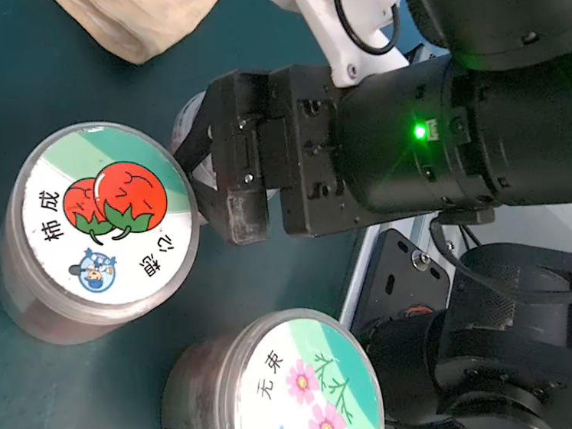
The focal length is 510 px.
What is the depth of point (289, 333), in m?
0.24
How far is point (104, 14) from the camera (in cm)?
34.9
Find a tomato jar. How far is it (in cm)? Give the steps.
Location: (97, 237)
Opposite edges: (7, 210), (191, 266)
Size in the image = √((191 - 7)² + (266 - 210)²) = 192 px
Physical size ≈ 8.0 cm
Distance from the camera = focal length × physical size / size in the image = 510 × 8.0 / 192 = 21.2 cm
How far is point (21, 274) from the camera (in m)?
0.21
